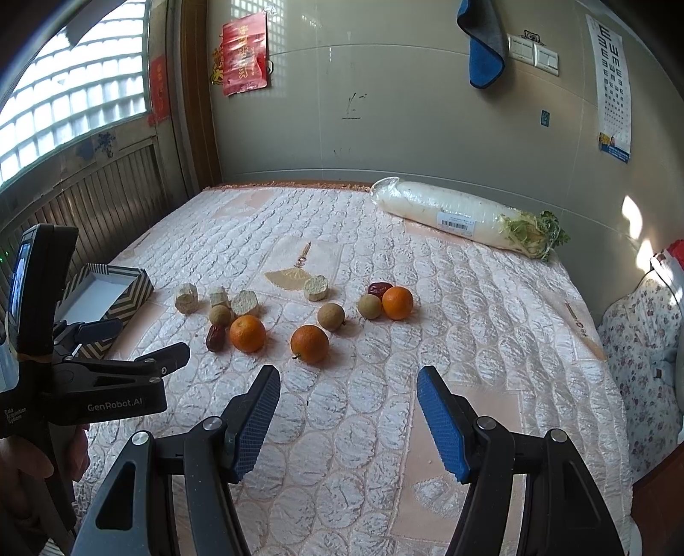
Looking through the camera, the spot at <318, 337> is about 21.5cm away.
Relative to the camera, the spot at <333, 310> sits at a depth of 24.2cm.
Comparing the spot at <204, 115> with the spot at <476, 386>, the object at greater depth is the spot at <204, 115>.
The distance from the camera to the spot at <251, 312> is 26.0cm.
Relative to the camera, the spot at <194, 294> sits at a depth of 27.0cm.
